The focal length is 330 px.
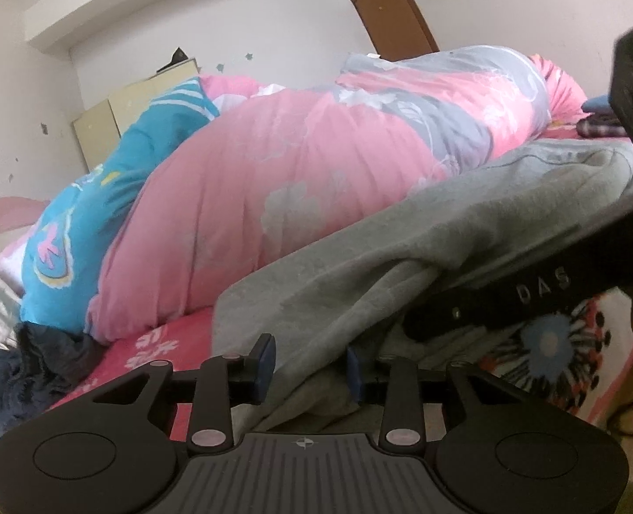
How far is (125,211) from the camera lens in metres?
0.33

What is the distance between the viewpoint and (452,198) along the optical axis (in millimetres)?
325

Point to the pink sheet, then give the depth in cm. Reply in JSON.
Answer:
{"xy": [151, 351], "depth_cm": 32.5}

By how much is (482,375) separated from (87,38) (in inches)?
141.22

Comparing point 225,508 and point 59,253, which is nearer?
point 225,508

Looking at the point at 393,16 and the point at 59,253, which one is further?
the point at 393,16

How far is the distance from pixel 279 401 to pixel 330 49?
2.98 m

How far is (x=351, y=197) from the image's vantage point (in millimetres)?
418

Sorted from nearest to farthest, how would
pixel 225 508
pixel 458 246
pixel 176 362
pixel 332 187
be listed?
pixel 225 508, pixel 458 246, pixel 176 362, pixel 332 187

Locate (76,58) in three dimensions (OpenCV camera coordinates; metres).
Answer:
(-2.221, -1.904, 2.009)

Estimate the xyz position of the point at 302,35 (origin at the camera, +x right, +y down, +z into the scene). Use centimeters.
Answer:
(-9.8, -192.3, 237.3)

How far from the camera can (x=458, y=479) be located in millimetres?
46

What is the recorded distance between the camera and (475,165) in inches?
20.63

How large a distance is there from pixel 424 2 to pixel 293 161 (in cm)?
216.7

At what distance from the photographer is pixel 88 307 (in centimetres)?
35.0

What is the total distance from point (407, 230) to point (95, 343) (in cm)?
42.9

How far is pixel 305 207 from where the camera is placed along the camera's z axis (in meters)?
0.40

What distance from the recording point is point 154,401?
0.226 ft

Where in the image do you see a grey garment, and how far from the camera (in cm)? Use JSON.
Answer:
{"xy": [392, 257], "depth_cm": 16.9}
